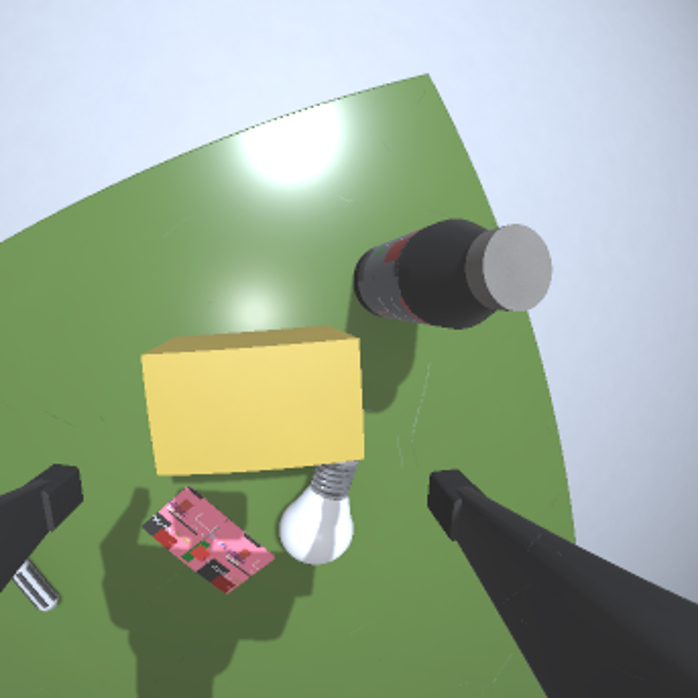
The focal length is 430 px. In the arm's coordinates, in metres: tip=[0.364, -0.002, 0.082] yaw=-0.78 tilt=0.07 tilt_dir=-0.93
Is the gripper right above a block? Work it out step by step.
Block: at (255, 401)
Going straight down, the gripper lands at: (251, 422)
Error right in the image ≈ 0.002 m
Error up in the image ≈ 0.011 m
Image right, in the arm's axes = (cos(yaw), sin(yaw)) = (cos(-0.78), sin(-0.78)) = (0.711, -0.703)
Image up, in the arm's axes = (-sin(yaw), cos(yaw)) = (0.703, 0.711)
Move = error right · image right + error up · image up = 0.002 · (0.711, -0.703) + 0.011 · (0.703, 0.711) = (0.009, 0.006) m
Goal = tip + move = (0.364, -0.002) + (0.009, 0.006) = (0.373, 0.004) m
Length of the move = √(0.009² + 0.006²) = 0.011 m
Lined up (within 0.02 m)? 0.011 < 0.02, so yes
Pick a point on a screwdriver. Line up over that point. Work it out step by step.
Screwdriver: at (35, 587)
Going straight down, the gripper lands at: (251, 422)
Error right in the image ≈ -0.178 m
Error up in the image ≈ -0.171 m
Image right, in the arm's axes = (cos(yaw), sin(yaw)) = (cos(-0.78), sin(-0.78)) = (0.711, -0.703)
Image up, in the arm's axes = (-sin(yaw), cos(yaw)) = (0.703, 0.711)
Move = error right · image right + error up · image up = -0.178 · (0.711, -0.703) + (-0.171) · (0.703, 0.711) = (-0.247, 0.004) m
Goal = tip + move = (0.364, -0.002) + (-0.247, 0.004) = (0.117, 0.002) m
Length of the move = √((-0.247)² + 0.004²) = 0.247 m
Already lined up (within 0.02 m)? 0.247 ≥ 0.02, so no
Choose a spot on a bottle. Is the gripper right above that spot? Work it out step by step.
Bottle: at (450, 273)
Going straight down, the gripper lands at: (251, 422)
Error right in the image ≈ 0.075 m
Error up in the image ≈ 0.067 m
Image right, in the arm's axes = (cos(yaw), sin(yaw)) = (cos(-0.78), sin(-0.78)) = (0.711, -0.703)
Image up, in the arm's axes = (-sin(yaw), cos(yaw)) = (0.703, 0.711)
Move = error right · image right + error up · image up = 0.075 · (0.711, -0.703) + 0.067 · (0.703, 0.711) = (0.100, -0.005) m
Goal = tip + move = (0.364, -0.002) + (0.100, -0.005) = (0.464, -0.007) m
Length of the move = √(0.100² + (-0.005)²) = 0.100 m
Lined up (within 0.02 m)? 0.100 ≥ 0.02, so no
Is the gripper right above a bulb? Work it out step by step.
Bulb: at (320, 515)
Going straight down, the gripper lands at: (251, 422)
Error right in the image ≈ 0.040 m
Error up in the image ≈ -0.076 m
Image right, in the arm's axes = (cos(yaw), sin(yaw)) = (cos(-0.78), sin(-0.78)) = (0.711, -0.703)
Image up, in the arm's axes = (-sin(yaw), cos(yaw)) = (0.703, 0.711)
Move = error right · image right + error up · image up = 0.040 · (0.711, -0.703) + (-0.076) · (0.703, 0.711) = (-0.025, -0.082) m
Goal = tip + move = (0.364, -0.002) + (-0.025, -0.082) = (0.339, -0.084) m
Length of the move = √((-0.025)² + (-0.082)²) = 0.086 m
Lined up (within 0.02 m)? 0.086 ≥ 0.02, so no
